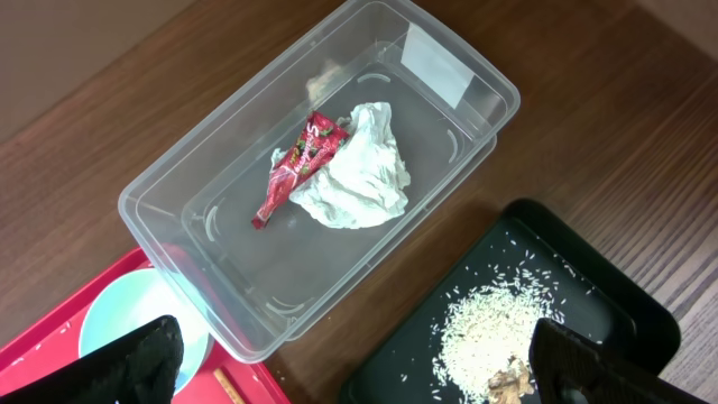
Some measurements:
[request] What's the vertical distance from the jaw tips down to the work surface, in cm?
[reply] About 28.9 centimetres.
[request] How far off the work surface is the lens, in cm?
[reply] About 38.9 centimetres.
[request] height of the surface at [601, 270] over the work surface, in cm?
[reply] About 2.1 centimetres.
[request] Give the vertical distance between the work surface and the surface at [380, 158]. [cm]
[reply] About 3.9 centimetres.
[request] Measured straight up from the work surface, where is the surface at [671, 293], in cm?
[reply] About 0.0 centimetres.
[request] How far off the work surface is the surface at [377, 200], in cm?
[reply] About 3.5 centimetres.
